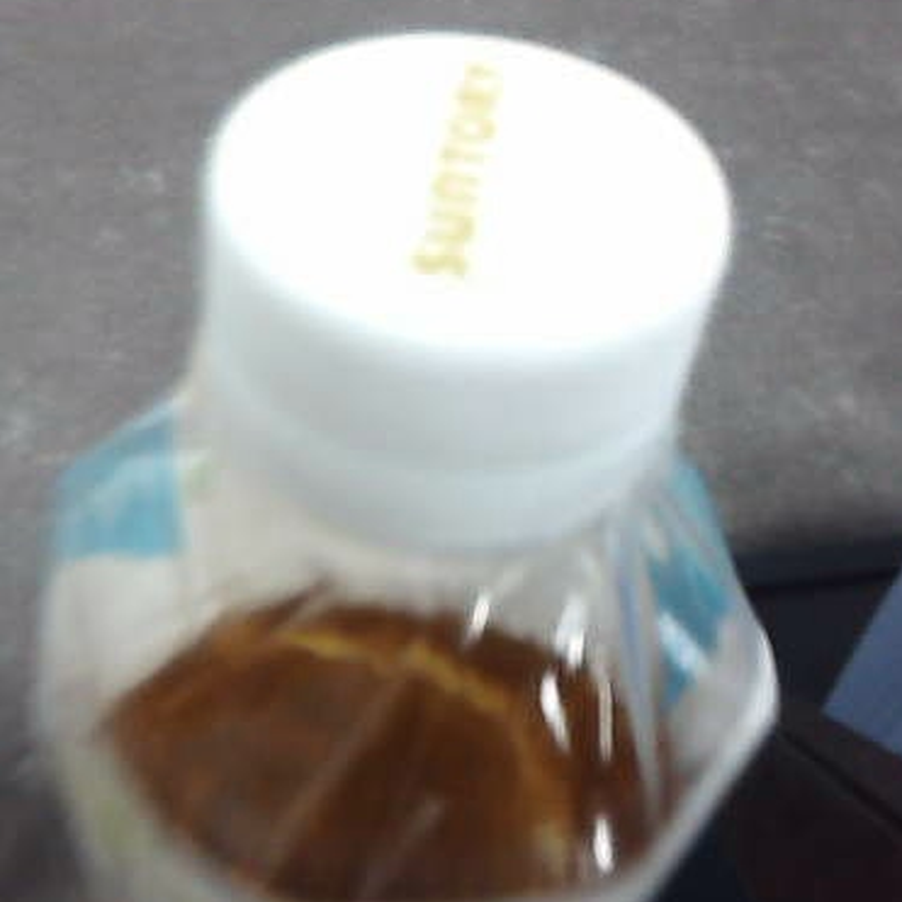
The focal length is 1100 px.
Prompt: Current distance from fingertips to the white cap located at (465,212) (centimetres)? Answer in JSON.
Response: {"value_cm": 6}

